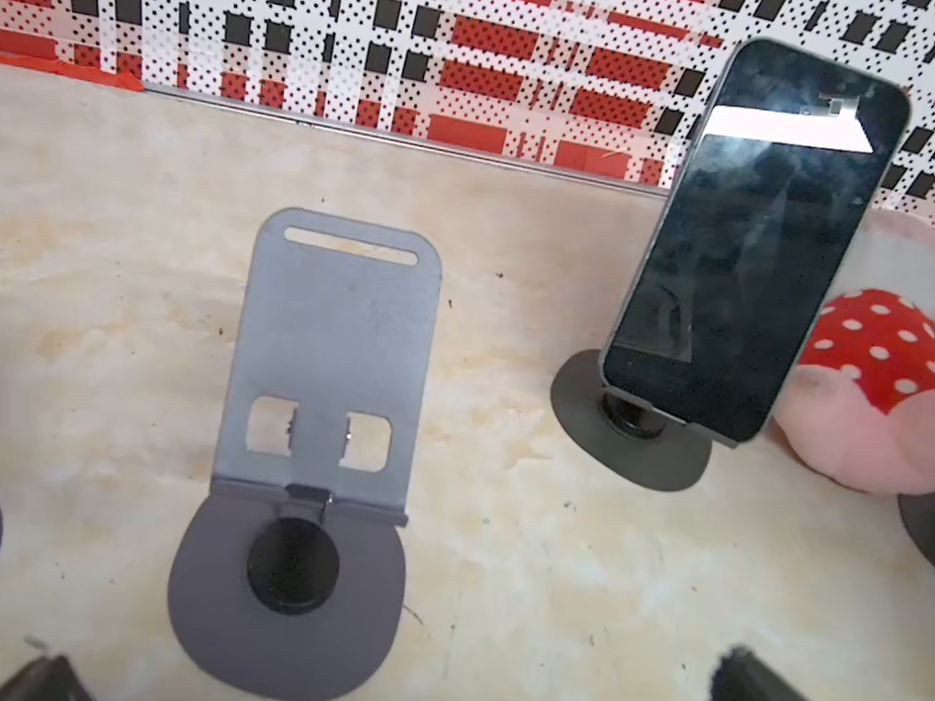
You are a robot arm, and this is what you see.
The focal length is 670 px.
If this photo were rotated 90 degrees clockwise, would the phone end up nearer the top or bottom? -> bottom
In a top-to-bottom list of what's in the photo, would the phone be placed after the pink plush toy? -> no
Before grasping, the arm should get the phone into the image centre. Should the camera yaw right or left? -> right
